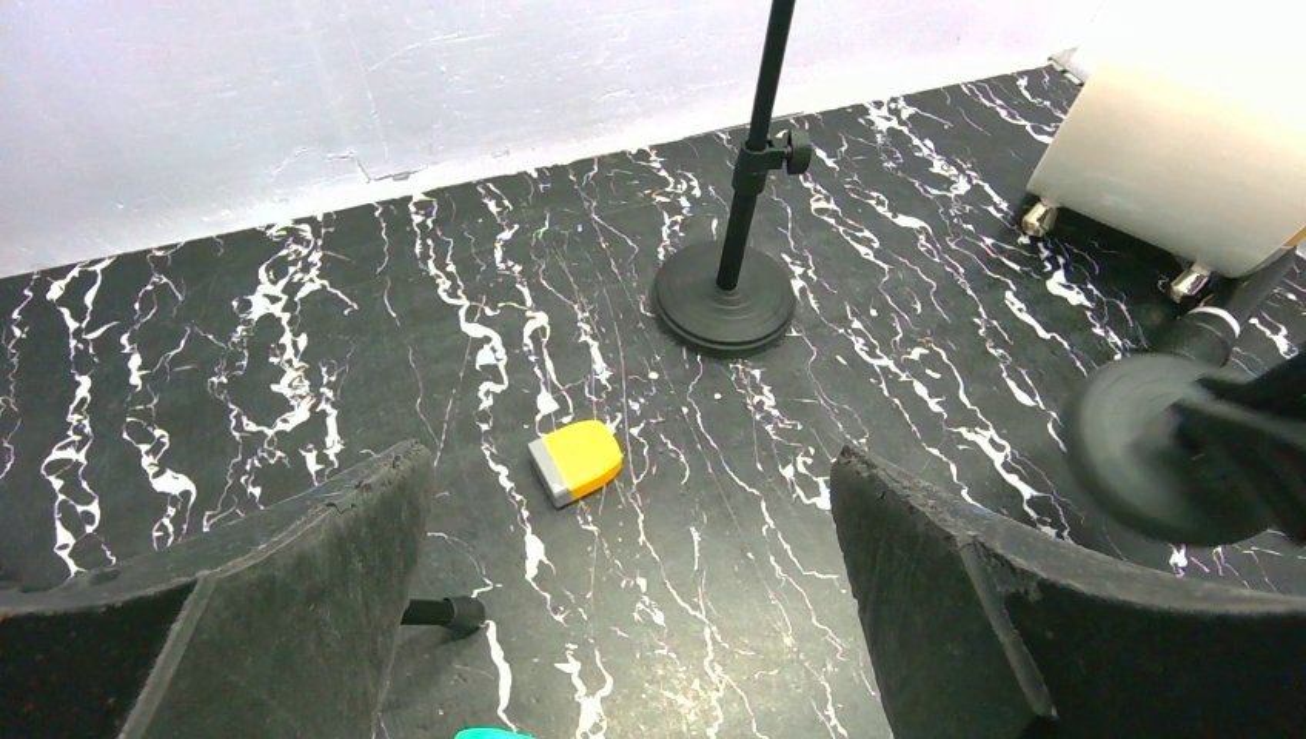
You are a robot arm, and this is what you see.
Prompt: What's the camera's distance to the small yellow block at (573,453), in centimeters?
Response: Looks like 42.4 cm.

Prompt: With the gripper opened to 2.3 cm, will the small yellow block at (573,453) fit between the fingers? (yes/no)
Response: No.

